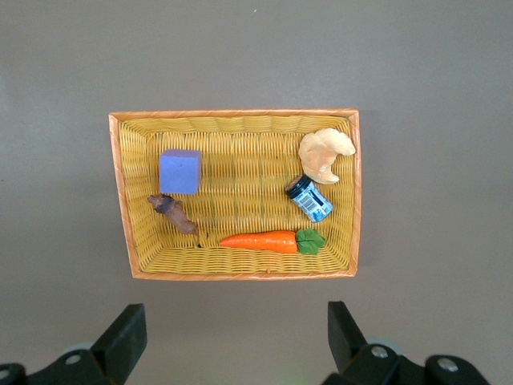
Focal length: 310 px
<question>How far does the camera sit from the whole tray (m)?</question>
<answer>0.51</answer>
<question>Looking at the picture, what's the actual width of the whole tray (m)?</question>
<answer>0.40</answer>
